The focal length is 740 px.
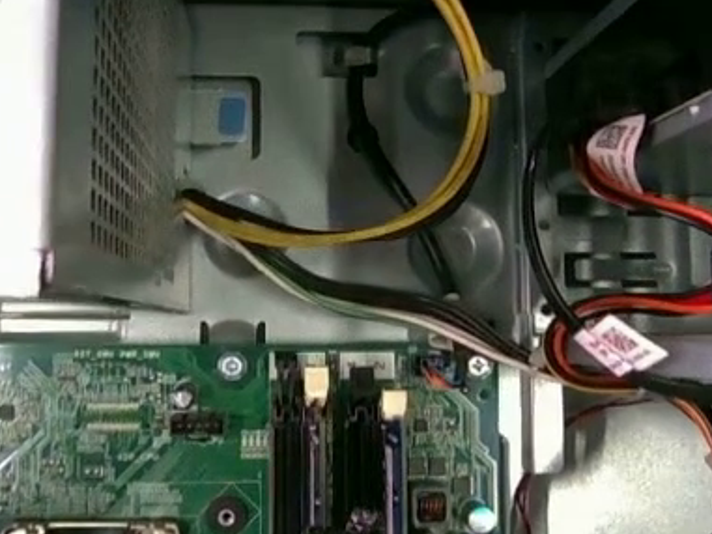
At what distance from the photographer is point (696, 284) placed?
23.9 centimetres

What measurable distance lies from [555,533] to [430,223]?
116 millimetres

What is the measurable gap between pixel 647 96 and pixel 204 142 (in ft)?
0.413

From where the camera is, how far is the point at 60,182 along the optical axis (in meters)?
0.078

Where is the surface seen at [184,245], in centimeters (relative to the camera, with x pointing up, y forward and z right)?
(0.6, 20.9, -4.9)

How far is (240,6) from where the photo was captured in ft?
0.770

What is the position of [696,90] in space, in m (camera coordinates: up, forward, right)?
(0.036, 0.158, 0.070)

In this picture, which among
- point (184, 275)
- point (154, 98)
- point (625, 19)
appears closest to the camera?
point (154, 98)

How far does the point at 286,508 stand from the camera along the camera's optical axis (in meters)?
0.210

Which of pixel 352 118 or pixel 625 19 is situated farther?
pixel 352 118

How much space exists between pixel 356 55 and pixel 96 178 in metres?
0.149

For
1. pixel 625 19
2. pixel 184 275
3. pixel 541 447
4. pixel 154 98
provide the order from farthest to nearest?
pixel 541 447 → pixel 184 275 → pixel 625 19 → pixel 154 98

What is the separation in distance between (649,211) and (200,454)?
15.6 centimetres

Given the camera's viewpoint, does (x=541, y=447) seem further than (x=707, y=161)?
Yes

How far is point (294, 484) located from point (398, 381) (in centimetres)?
4.2

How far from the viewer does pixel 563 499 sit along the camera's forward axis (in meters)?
0.239

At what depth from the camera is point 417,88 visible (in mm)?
240

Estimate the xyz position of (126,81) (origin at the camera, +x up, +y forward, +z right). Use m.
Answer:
(0.031, 0.120, -0.038)

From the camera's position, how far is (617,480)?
243 millimetres

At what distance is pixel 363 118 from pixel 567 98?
60 mm

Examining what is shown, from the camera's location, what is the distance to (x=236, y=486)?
212 mm

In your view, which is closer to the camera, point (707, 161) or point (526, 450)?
point (707, 161)

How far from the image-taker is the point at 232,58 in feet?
0.764
